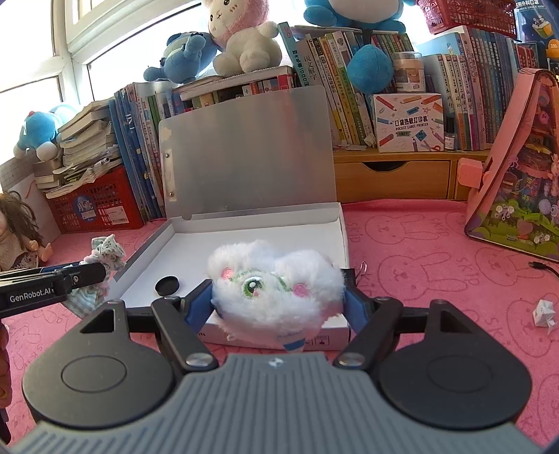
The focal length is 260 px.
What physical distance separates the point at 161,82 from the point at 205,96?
126 millimetres

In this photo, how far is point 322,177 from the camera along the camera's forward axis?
1.260ft

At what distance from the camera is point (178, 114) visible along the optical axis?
0.43 m

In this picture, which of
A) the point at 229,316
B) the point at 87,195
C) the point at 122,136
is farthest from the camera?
the point at 87,195

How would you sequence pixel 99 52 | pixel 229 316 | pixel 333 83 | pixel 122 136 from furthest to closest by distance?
1. pixel 99 52
2. pixel 122 136
3. pixel 333 83
4. pixel 229 316

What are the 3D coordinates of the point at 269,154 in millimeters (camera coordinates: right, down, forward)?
(-11, -107, 401)

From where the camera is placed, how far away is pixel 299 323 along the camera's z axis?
11.1cm

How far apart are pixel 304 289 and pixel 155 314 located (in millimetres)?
68

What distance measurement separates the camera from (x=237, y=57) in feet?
1.33

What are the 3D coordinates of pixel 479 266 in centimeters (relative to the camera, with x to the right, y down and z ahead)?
(25.1, 5.5, 24.5)

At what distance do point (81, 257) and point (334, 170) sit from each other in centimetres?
52.5

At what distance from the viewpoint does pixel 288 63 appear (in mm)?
430

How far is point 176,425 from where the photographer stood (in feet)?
0.11

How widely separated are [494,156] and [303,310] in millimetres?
348

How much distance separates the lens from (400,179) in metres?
0.39

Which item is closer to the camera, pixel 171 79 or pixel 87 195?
pixel 171 79

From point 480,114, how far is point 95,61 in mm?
1048

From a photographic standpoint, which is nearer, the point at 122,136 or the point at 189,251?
the point at 189,251

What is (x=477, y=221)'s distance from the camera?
0.905ft

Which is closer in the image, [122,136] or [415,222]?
[415,222]

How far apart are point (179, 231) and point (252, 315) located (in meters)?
0.37

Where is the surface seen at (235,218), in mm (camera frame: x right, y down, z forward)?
(-65, -6, 415)

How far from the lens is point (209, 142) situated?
422 millimetres
